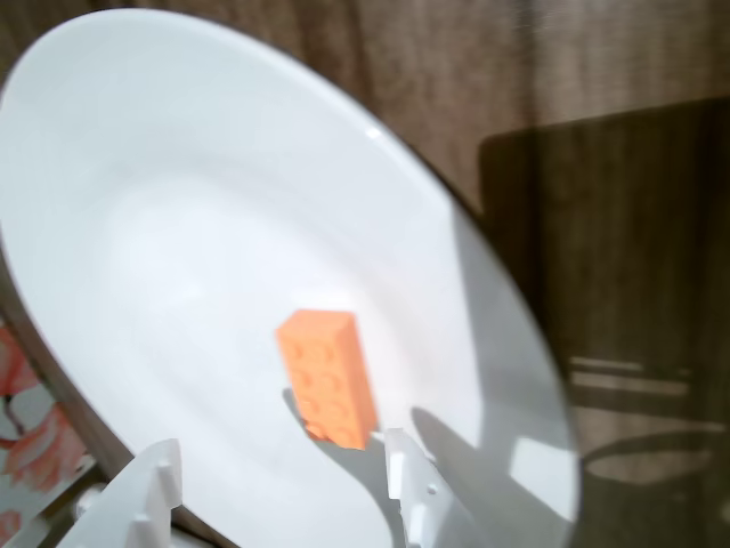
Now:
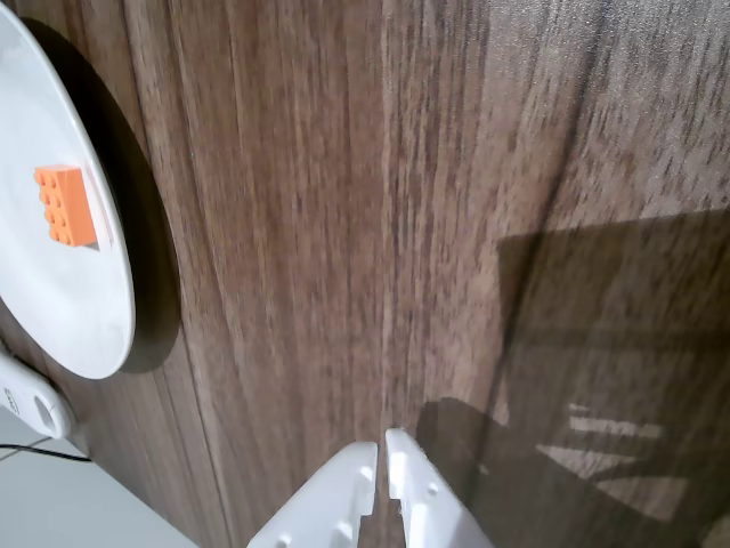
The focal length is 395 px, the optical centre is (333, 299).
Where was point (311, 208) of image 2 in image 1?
out of view
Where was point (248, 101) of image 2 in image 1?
out of view
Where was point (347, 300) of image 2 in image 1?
out of view
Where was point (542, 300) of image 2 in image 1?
moved
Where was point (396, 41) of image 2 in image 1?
out of view
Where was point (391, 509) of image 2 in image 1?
out of view
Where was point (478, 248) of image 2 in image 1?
moved
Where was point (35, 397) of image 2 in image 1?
out of view
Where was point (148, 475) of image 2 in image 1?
out of view
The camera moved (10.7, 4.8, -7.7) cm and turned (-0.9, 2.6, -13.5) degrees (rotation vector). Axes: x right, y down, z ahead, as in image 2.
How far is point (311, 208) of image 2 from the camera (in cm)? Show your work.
Match in image 1: out of view, so can't triangulate
Depth: about 11.3 cm
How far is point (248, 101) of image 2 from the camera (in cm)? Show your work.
Match in image 1: out of view, so can't triangulate
Depth: about 11.3 cm
